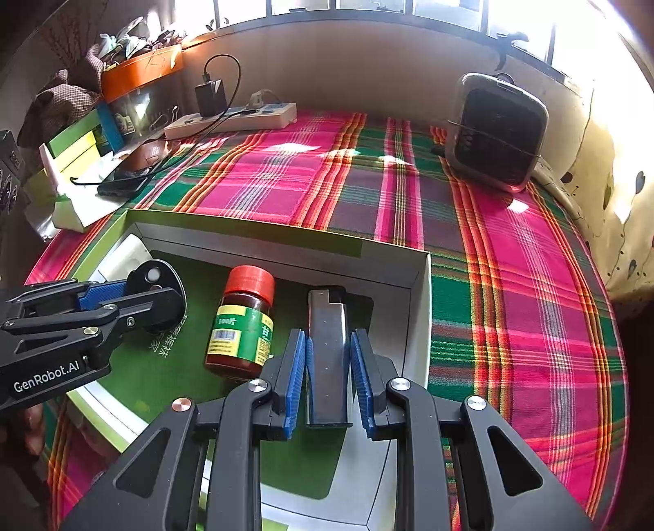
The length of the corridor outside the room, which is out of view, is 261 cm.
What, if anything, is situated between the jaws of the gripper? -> A slim, grey, rectangular object is situated between the blue-tipped jaws.
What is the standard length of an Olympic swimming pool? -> 50 metres
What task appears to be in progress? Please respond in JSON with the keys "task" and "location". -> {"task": "picking up or placing a slim grey object", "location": "an open box on a table"}
Which sits in front relative to the camera, the surface at (212, 71) or the bottle at (241, 327)? Tell me briefly. -> The bottle at (241, 327) is closer.
Quick one: depth of the grey boxy appliance at (497, 131)? Tell me briefly. -> 195 millimeters, roughly.
What's the z-distance of the spot at (329, 355) from the camera? Tell me briefly. -> The spot at (329, 355) sits about 114 millimeters away.
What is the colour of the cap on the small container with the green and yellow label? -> The cap is red.
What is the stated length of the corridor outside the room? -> 261 cm
